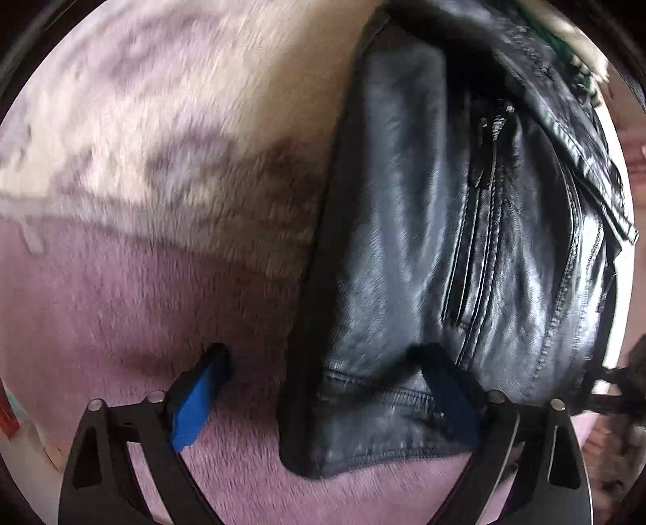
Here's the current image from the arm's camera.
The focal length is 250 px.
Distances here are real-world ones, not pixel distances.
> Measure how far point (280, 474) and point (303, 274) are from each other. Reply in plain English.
A straight line from point (280, 474) to point (303, 274) would be 15.7 cm long.
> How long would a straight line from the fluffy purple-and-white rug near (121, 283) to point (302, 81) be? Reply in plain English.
A string stretched from the fluffy purple-and-white rug near (121, 283) to point (302, 81) would measure 17.9 cm.
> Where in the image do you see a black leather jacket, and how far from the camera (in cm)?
(444, 242), 12.3 cm
